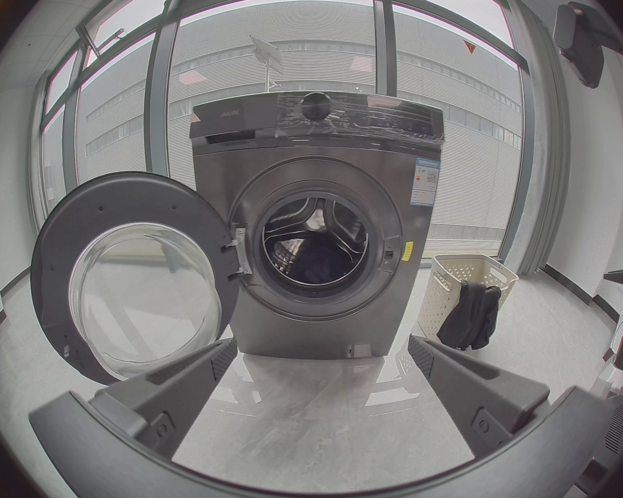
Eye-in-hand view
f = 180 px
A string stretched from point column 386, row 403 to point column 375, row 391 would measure 5.9 centimetres.
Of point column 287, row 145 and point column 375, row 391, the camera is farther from point column 375, row 391.
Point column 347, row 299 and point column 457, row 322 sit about 40.6 centimetres from each other.
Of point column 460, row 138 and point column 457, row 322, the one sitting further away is point column 460, row 138.
